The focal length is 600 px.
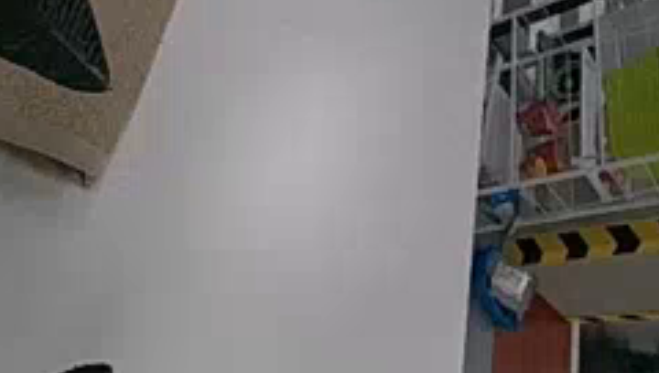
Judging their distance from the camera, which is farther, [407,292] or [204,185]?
[407,292]

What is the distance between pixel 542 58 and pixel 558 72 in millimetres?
294

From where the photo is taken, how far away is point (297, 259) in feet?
1.423

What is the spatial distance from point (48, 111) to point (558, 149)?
5.984 ft

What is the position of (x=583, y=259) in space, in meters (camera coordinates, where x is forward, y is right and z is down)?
(2.356, 1.021, 0.294)

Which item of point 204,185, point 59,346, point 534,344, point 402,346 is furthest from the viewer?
point 534,344

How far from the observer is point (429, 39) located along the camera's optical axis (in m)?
0.654

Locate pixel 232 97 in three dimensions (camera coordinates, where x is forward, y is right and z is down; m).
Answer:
(0.417, -0.067, -0.061)

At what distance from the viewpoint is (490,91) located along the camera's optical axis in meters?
2.398

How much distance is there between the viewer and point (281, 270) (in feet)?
1.373

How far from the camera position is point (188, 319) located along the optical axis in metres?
0.353

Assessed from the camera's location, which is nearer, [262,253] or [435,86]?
[262,253]

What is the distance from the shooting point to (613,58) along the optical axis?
2.022m

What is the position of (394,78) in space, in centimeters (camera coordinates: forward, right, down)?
(58.2, 6.3, -10.4)

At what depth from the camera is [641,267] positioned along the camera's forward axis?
2.387 metres

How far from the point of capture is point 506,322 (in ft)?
7.606

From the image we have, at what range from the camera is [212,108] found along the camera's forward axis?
40.2 centimetres

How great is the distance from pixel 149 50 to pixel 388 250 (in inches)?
10.43

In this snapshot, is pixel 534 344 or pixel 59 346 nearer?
pixel 59 346

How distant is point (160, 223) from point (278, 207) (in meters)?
0.100

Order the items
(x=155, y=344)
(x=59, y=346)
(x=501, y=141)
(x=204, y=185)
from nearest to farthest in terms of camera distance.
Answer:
(x=59, y=346)
(x=155, y=344)
(x=204, y=185)
(x=501, y=141)

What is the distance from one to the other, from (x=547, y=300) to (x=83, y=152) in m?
2.839
